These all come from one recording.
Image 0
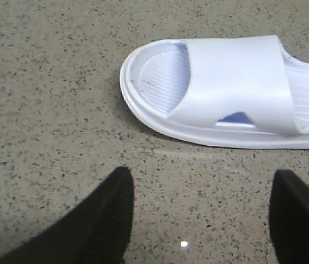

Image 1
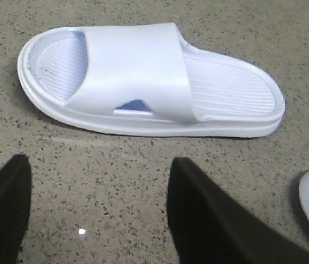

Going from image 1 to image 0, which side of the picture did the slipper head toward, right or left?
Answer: right
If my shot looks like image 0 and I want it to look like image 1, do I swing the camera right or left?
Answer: right
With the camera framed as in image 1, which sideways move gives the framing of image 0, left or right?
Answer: left
